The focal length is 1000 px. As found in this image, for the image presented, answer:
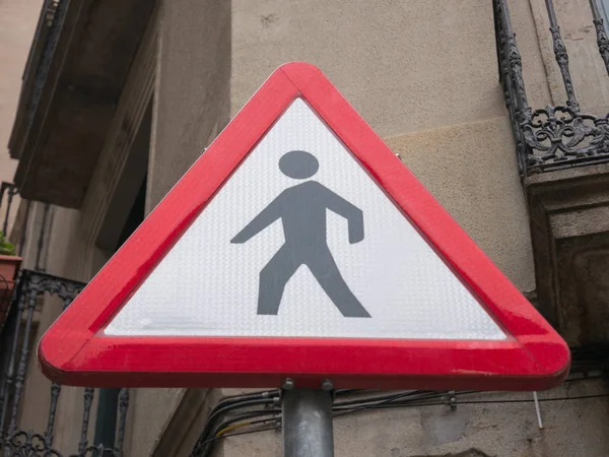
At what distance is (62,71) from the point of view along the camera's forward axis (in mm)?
8164

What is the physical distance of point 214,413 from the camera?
3838mm

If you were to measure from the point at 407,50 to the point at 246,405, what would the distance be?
179 centimetres

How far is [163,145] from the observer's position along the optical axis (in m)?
5.87

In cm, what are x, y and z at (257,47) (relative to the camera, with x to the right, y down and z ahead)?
(-23, -86, 479)

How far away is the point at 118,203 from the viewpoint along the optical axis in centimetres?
805

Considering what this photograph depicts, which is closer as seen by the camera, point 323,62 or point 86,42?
point 323,62

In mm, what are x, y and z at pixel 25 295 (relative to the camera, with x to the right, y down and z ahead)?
(-1629, 389, 5871)

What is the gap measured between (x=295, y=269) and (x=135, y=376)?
43 centimetres

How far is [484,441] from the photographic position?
134 inches

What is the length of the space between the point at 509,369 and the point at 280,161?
79 cm

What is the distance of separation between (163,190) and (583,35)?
7.96 ft

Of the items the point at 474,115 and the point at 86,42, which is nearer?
the point at 474,115

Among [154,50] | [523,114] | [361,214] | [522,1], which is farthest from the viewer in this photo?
[154,50]

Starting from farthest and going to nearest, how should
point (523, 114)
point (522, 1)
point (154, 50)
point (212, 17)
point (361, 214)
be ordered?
point (154, 50) > point (212, 17) > point (522, 1) > point (523, 114) > point (361, 214)

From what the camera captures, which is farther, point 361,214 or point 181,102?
point 181,102

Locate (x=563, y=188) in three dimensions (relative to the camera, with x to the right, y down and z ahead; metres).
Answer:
(0.86, -0.13, 3.34)

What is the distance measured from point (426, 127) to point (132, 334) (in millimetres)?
2344

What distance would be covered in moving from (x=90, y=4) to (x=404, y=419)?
507 centimetres

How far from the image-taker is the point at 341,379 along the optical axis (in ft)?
6.84

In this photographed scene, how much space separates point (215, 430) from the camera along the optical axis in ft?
12.6

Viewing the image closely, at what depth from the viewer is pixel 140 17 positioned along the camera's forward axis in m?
7.59

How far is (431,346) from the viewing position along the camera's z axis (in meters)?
2.15
